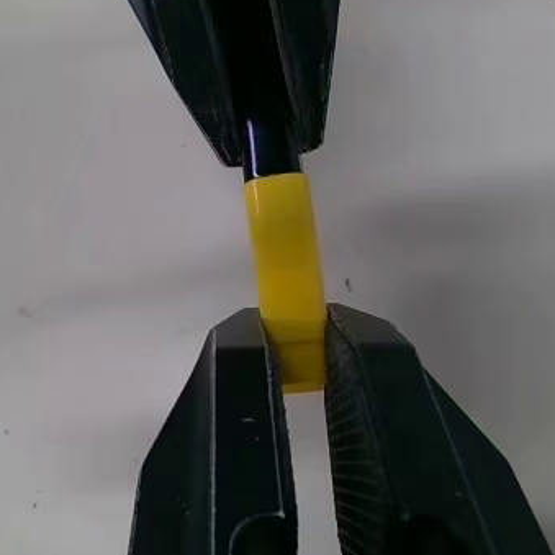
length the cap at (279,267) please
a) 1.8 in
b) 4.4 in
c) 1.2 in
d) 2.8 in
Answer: c
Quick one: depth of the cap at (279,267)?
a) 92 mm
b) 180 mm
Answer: a
